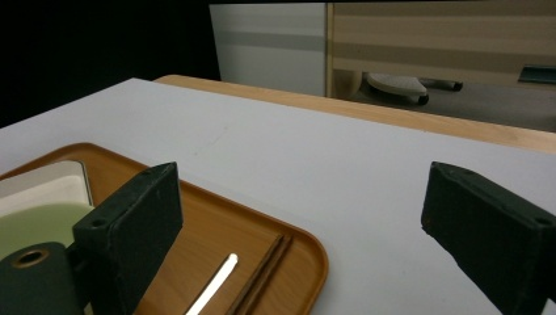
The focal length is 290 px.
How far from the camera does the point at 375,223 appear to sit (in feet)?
0.794

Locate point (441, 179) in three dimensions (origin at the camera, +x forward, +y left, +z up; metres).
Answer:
(0.088, -0.051, -0.007)

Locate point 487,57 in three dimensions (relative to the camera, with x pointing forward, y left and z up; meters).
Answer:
(1.087, -0.812, 0.390)

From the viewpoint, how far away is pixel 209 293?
19.9cm

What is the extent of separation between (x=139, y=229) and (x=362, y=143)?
310mm

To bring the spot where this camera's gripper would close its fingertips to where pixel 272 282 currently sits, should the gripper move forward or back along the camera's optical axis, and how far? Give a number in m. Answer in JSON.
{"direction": "forward", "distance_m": 0.089}

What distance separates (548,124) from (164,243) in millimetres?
1986

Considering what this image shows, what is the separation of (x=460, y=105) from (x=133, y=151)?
185.9cm

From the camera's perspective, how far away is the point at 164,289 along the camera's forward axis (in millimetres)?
204

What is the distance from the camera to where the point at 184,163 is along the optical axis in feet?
1.116

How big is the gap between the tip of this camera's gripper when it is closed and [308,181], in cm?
18.4

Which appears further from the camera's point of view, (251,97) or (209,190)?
(251,97)

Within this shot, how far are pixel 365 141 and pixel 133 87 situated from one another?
0.489 metres

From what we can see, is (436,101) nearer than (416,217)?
No

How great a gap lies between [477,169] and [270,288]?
242 mm

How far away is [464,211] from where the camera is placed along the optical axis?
0.260ft

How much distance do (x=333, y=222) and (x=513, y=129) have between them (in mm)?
312

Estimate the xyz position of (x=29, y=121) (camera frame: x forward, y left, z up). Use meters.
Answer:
(0.484, 0.424, 0.063)

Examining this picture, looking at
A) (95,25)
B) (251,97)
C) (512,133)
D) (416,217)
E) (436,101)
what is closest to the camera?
(416,217)

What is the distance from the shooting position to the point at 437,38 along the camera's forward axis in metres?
1.139

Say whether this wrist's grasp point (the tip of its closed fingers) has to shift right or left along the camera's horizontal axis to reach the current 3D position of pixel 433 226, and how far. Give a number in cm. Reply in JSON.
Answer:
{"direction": "right", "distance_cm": 4.3}

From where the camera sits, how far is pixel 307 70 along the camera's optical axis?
1475 millimetres

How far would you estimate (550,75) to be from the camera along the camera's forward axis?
102.3 centimetres

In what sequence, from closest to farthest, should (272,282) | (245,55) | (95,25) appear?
(272,282) → (95,25) → (245,55)

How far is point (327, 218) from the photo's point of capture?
0.823ft

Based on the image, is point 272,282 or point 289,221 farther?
point 289,221

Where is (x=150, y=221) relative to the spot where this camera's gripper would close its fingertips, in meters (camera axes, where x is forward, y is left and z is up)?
(-0.037, 0.043, -0.008)
